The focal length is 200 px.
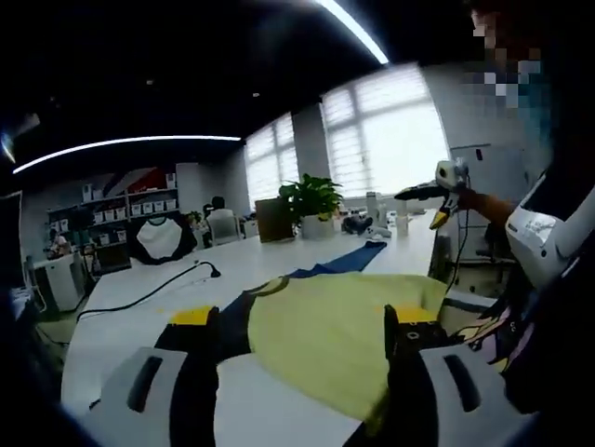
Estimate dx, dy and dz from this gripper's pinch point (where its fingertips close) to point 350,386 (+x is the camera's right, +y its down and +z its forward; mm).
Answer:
(54, 136, 33)

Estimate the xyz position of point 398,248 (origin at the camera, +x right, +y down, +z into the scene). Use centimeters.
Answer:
(35.0, 10.0, 66.5)

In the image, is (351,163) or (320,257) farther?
(351,163)

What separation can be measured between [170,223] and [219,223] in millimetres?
1820

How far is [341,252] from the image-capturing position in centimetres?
73.1

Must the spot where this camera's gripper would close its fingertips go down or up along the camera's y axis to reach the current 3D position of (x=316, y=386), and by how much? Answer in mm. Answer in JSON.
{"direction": "down", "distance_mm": 142}

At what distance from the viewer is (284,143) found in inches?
137.94

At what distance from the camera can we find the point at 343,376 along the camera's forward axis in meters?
0.18

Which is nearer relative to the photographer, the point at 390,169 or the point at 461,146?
the point at 461,146

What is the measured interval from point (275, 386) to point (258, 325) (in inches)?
5.71

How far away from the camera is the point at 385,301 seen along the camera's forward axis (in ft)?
1.09

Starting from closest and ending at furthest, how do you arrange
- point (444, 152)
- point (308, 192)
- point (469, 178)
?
point (469, 178)
point (308, 192)
point (444, 152)

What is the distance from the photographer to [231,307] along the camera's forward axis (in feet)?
1.25

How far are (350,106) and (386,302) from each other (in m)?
2.86

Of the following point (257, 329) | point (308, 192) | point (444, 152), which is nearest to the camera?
point (257, 329)

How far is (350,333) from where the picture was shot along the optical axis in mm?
262

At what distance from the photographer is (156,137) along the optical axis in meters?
2.62

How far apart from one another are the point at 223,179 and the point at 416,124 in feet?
16.50

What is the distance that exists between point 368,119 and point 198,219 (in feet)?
10.14

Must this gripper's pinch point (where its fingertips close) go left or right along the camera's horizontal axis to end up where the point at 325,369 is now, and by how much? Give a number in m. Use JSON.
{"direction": "right", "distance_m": 0.030}

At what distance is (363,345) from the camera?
227 millimetres

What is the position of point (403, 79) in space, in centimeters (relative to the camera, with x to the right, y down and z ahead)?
(131.7, -186.7, 183.1)

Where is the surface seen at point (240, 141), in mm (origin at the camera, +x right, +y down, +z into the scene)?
(-1577, -1970, 4362)

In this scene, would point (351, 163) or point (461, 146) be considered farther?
point (351, 163)

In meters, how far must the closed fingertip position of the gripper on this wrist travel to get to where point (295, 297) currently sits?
0.31

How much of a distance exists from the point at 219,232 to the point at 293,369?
2.94m

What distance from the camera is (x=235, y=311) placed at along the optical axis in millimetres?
364
